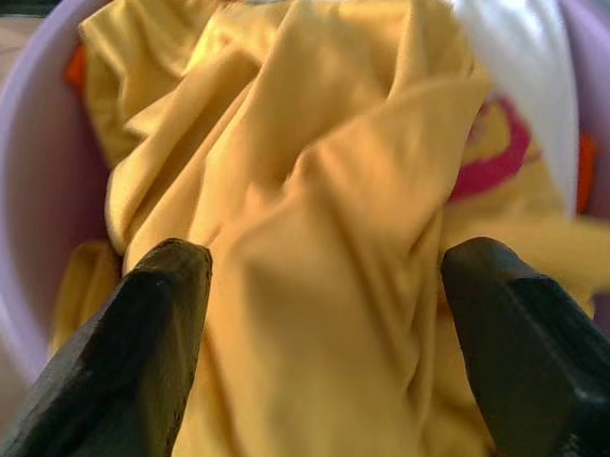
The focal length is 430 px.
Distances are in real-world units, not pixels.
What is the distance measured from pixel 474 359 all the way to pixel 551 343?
29mm

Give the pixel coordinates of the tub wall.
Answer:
(28,224)

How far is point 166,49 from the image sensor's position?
0.212m

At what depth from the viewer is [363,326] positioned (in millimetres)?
110

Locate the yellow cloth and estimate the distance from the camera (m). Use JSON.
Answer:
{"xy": [304, 256], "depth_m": 0.115}

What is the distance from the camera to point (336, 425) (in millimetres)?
101

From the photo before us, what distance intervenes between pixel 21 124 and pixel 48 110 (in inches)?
0.64

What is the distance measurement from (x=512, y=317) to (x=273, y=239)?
64mm

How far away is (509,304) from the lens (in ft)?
0.238

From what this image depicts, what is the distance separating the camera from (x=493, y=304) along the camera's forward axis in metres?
0.078

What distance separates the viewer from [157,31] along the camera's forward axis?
0.212 meters

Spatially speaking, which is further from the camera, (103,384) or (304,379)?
(304,379)

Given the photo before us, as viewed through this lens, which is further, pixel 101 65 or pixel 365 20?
pixel 101 65

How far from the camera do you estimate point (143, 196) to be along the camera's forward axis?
0.162 metres

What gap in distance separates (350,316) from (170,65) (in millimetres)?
165

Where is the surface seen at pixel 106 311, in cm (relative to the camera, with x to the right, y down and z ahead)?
(-3.2, 1.3, 6.9)

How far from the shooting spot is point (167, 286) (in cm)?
7.4

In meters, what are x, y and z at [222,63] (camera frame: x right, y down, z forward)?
(-0.031, -0.062, 0.161)

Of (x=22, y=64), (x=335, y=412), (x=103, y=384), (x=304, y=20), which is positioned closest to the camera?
(x=103, y=384)
